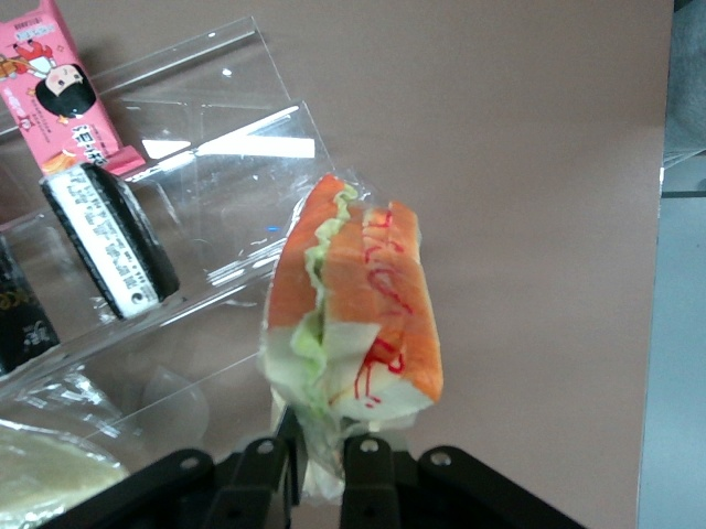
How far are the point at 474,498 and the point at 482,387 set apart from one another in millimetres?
322

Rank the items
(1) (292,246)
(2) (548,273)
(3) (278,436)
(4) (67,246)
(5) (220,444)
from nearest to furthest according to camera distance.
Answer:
(3) (278,436) → (1) (292,246) → (4) (67,246) → (5) (220,444) → (2) (548,273)

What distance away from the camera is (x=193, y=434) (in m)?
0.351

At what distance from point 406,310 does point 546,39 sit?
36.2 cm

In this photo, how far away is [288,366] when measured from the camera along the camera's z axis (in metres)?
0.119

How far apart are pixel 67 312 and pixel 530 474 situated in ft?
1.415

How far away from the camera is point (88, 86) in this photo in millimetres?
260

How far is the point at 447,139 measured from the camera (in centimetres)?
36.7

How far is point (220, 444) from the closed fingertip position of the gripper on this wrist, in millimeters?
247

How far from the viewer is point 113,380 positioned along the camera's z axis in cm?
33.7

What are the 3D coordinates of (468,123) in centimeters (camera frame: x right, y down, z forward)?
(9.6, -12.3, 36.9)

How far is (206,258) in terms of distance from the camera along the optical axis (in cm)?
34.1

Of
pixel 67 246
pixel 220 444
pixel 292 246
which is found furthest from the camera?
pixel 220 444

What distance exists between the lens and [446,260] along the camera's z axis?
0.375m

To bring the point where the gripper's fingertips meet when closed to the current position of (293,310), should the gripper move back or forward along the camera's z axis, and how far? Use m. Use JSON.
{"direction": "back", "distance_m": 0.032}

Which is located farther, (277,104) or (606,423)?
(606,423)

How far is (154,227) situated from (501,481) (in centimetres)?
31.6

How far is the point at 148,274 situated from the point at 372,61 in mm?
255

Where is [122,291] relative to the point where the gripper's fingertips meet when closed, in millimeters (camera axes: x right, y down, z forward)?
(-102, -41, 45)

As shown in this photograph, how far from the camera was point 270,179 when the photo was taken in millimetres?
345

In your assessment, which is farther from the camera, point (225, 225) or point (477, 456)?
point (477, 456)

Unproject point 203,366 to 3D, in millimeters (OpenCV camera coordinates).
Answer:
(-127, 83, 348)

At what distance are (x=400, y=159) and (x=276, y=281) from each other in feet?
0.842

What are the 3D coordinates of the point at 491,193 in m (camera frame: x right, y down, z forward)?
(0.119, -0.064, 0.378)

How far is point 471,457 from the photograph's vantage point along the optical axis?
102 mm

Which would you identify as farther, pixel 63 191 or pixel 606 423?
pixel 606 423

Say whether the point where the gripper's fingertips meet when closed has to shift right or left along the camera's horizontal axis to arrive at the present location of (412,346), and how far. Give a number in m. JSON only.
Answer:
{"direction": "right", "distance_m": 0.025}
